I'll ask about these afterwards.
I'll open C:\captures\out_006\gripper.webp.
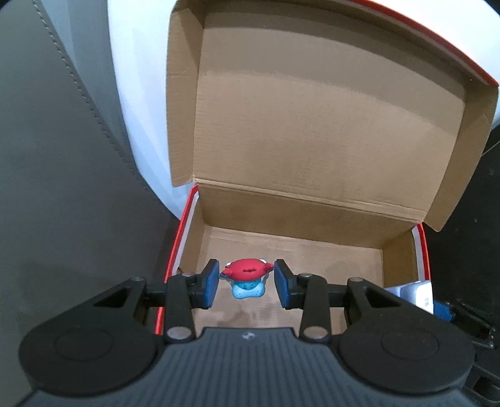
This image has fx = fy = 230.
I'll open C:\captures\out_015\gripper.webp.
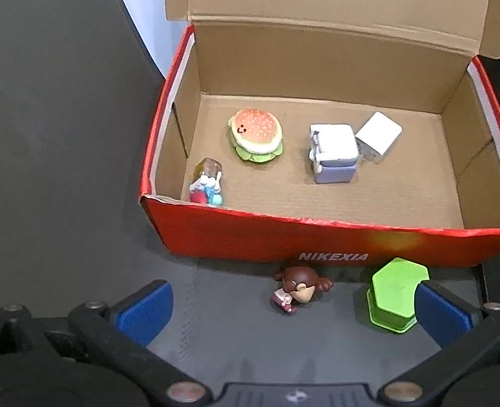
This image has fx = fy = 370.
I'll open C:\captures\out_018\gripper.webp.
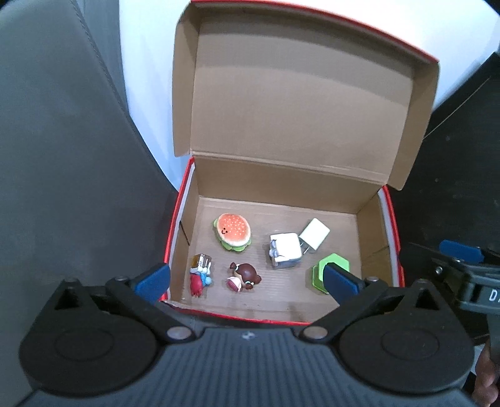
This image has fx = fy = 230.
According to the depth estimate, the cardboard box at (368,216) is 34.7 cm from the camera.
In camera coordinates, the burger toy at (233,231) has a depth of 34.2 cm.
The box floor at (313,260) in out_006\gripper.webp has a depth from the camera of 32.4 cm.
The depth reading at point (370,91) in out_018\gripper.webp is 22.6 cm.
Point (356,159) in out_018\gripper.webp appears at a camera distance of 28.3 cm.
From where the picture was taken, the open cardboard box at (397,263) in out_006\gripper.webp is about 28.0 cm away.
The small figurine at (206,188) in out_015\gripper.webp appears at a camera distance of 33.1 cm.
